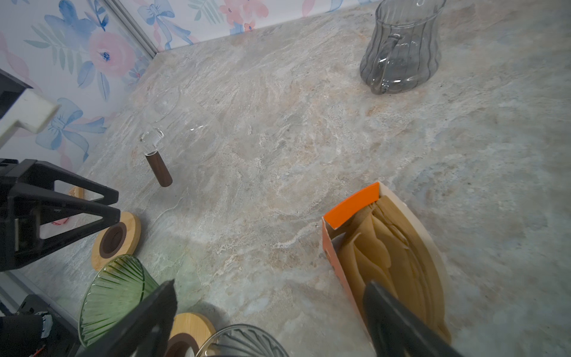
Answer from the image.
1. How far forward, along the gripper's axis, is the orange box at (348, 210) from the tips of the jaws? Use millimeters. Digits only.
70
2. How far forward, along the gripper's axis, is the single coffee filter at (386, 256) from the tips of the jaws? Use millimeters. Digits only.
39
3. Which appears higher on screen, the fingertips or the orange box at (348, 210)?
the orange box at (348, 210)
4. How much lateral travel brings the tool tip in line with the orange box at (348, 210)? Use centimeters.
right 6.5
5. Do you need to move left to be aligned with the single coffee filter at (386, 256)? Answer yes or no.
no
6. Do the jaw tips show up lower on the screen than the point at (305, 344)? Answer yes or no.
no
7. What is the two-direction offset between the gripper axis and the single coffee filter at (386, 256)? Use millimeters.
right 83, down 21
